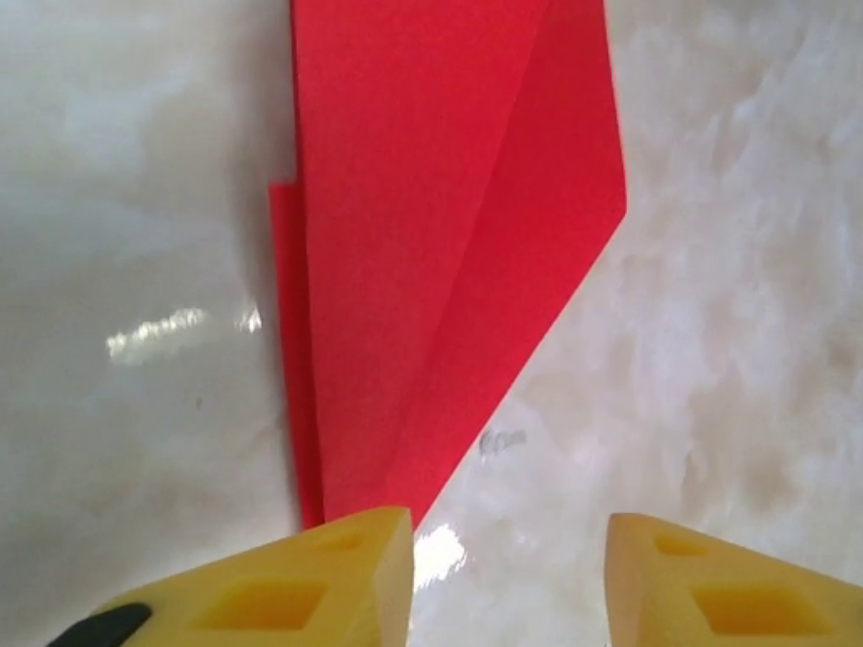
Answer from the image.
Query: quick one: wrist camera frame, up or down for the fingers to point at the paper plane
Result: Up.
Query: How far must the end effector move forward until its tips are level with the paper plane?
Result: 83 millimeters.
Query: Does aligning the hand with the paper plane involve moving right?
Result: No.
